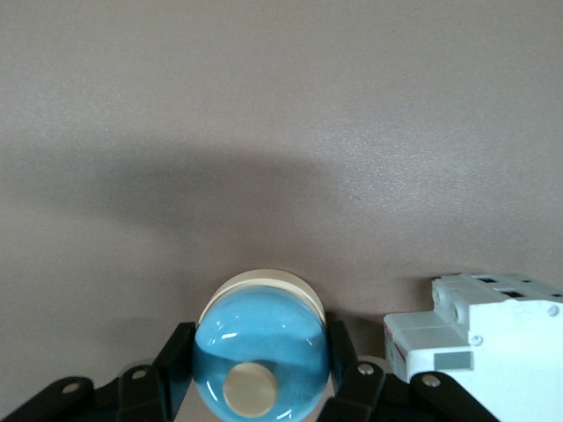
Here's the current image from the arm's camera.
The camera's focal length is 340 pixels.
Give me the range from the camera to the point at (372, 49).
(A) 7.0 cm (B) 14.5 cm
(B) 14.5 cm
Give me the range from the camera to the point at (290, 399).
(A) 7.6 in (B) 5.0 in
(B) 5.0 in
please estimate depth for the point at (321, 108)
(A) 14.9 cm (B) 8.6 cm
(A) 14.9 cm
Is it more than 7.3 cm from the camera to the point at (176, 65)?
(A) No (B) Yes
(B) Yes
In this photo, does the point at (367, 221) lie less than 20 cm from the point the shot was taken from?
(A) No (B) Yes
(B) Yes
